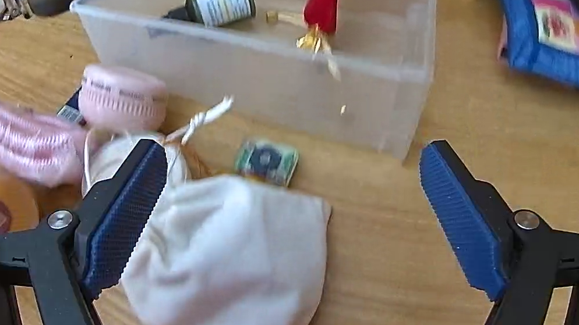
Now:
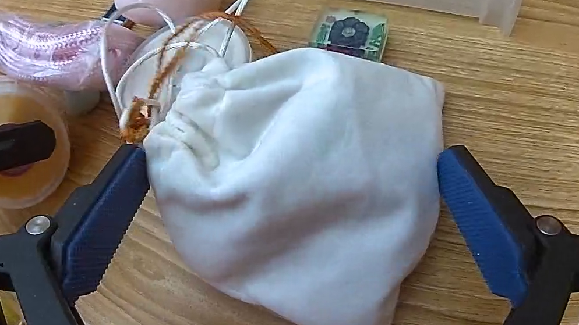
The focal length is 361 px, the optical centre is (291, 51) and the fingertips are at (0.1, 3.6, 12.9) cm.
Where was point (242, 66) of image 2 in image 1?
[182, 185]
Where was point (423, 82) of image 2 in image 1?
[314, 205]
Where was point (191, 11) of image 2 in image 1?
[141, 128]
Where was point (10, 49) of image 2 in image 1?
out of view
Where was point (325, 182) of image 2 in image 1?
[240, 270]
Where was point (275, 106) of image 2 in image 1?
[205, 216]
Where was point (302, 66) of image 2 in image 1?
[224, 191]
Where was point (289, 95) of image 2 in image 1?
[214, 210]
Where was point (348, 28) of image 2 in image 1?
[264, 155]
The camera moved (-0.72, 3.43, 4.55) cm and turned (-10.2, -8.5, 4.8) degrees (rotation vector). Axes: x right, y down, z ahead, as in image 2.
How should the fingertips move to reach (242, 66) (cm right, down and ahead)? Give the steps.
In image 1: (182, 185)
Lens distortion: too large to triangulate
Depth: about 12.1 cm
Right of the camera = (x - centre x) * depth / focal length = (242 - 291) * 12.1 / 361 = -1.6 cm
Down from the camera = (y - centre y) * depth / focal length = (66 - 51) * 12.1 / 361 = 0.5 cm
Offset = (right, down, depth) - fingertips = (-1.6, 0.5, 12.1) - (0.1, 3.6, 12.9) = (-1.7, -3.1, -0.8) cm
Would closing now pinch that exact spot? no
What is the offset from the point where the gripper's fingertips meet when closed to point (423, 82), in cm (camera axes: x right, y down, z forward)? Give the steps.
In image 1: (314, 205)
Lens distortion: too large to triangulate
Depth: about 12.5 cm
Right of the camera: about 4.8 cm
Down from the camera: about 1.2 cm
Offset = (right, down, depth) - fingertips = (4.8, 1.2, 12.5) - (0.1, 3.6, 12.9) = (4.7, -2.4, -0.4) cm
Would closing now pinch that exact spot? no
